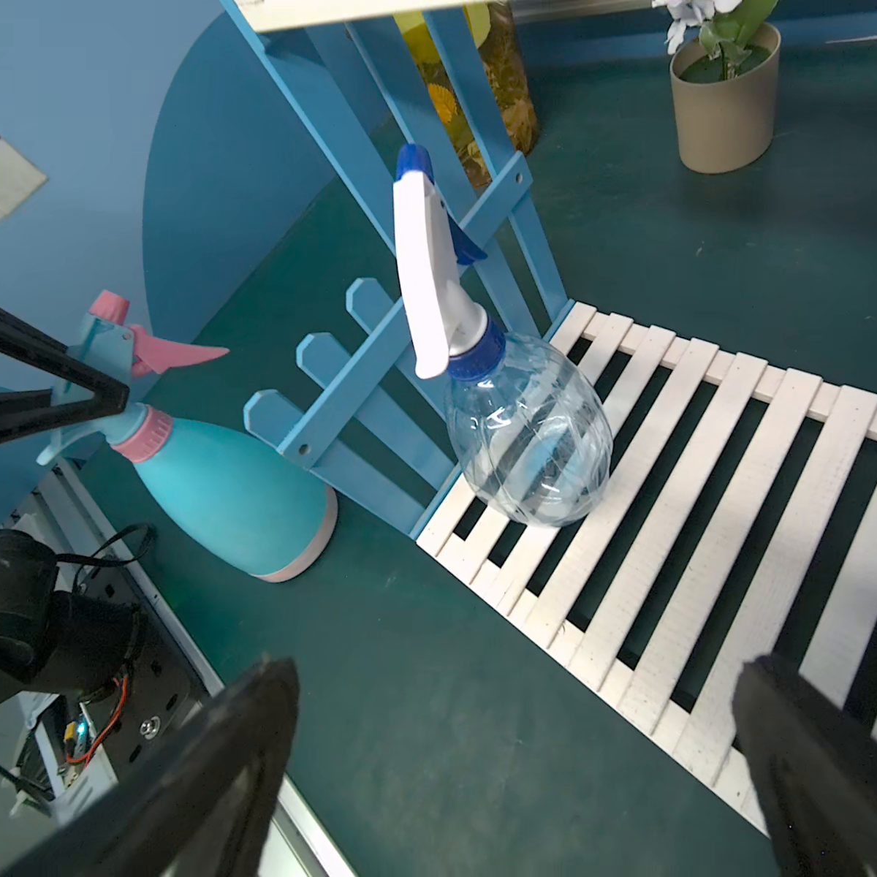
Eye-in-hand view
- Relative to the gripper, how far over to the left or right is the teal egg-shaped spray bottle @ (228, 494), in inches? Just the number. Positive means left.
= +7.4
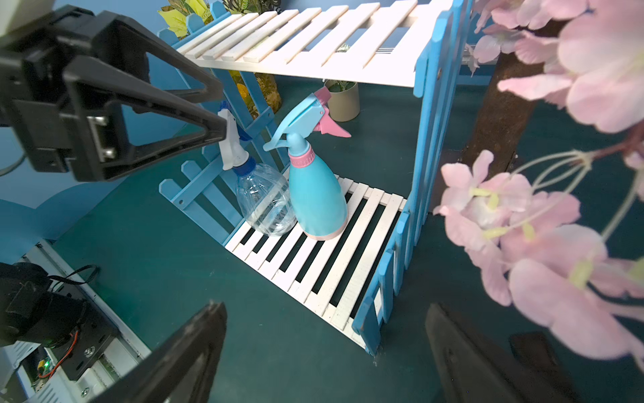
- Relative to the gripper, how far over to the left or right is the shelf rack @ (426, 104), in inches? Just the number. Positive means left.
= -2.5
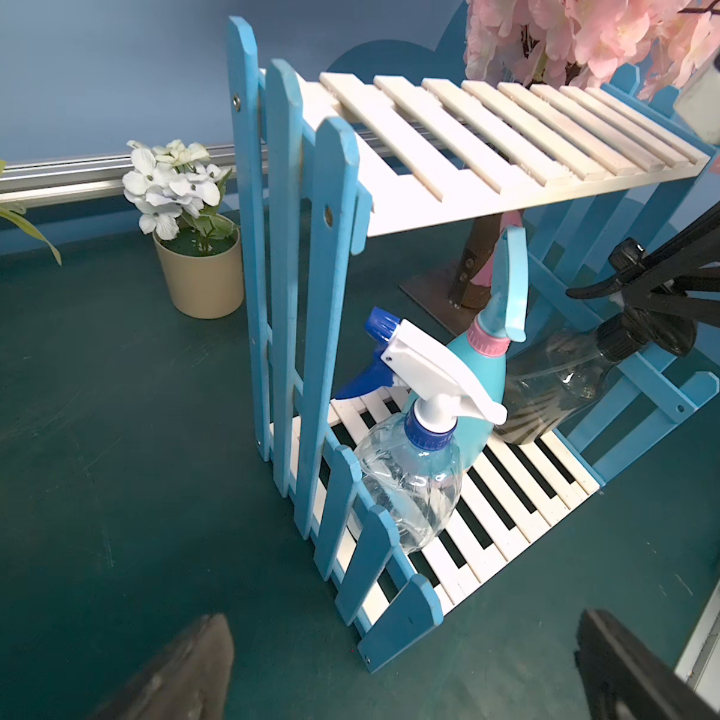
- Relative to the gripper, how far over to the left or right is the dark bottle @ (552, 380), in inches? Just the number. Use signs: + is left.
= -5.1
